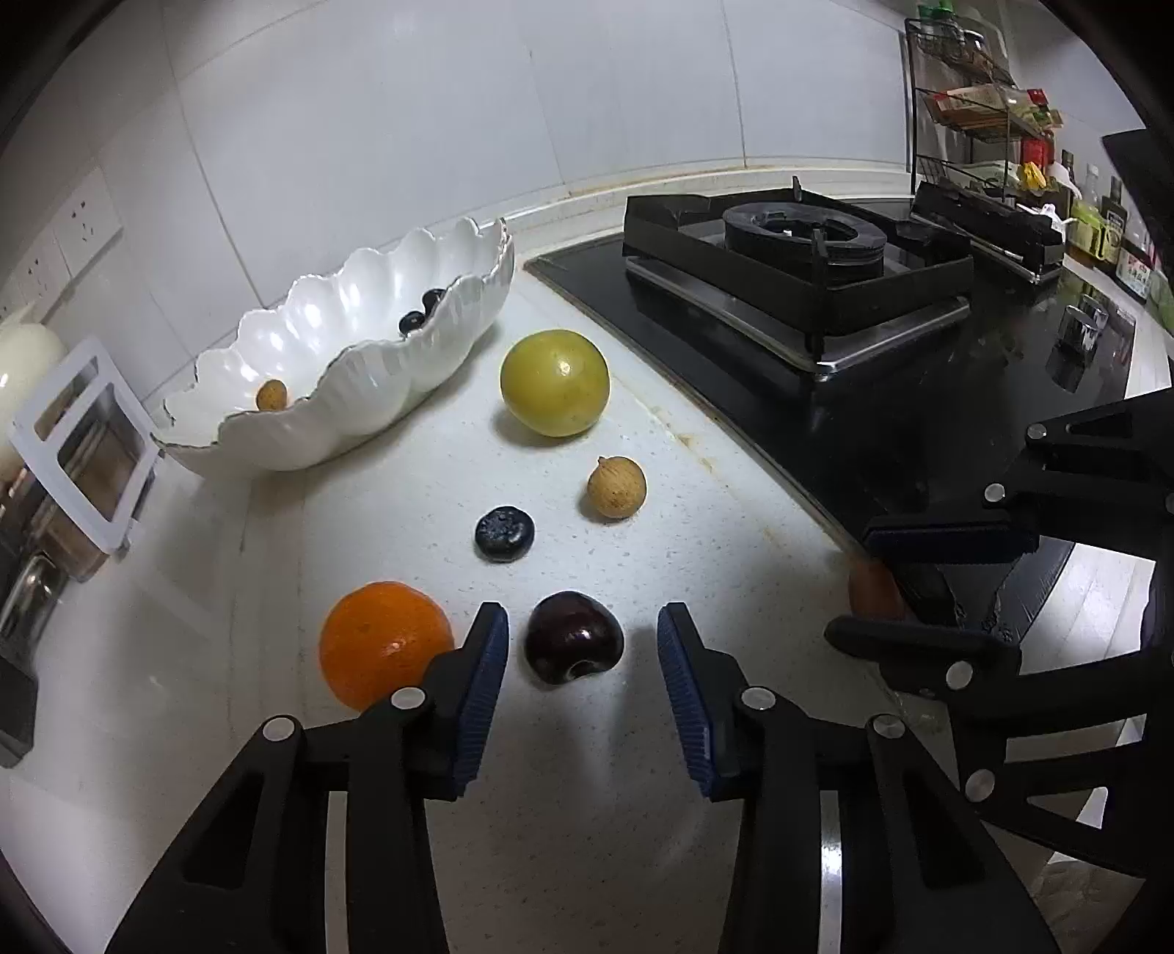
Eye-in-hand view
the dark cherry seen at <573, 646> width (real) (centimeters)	2.8
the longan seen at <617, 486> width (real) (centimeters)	2.2
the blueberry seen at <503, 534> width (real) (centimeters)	2.2
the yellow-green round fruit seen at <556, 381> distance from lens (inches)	7.0
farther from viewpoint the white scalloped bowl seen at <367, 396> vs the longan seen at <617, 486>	white scalloped bowl
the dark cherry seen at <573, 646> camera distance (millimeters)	120
